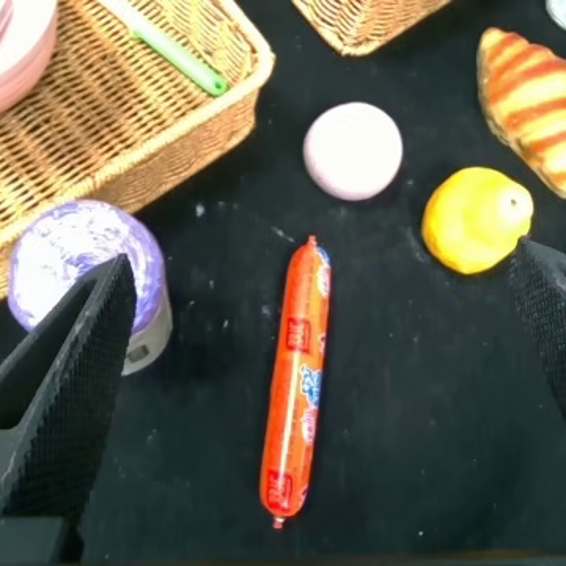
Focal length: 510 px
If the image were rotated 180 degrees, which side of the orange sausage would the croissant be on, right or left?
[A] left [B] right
[A]
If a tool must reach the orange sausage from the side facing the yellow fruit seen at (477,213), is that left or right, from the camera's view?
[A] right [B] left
[A]
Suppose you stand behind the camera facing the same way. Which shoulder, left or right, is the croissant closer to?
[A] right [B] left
[A]
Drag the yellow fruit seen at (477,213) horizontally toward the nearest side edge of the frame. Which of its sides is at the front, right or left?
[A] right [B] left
[A]
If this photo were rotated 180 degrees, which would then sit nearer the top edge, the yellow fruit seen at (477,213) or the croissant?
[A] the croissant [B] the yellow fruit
[B]
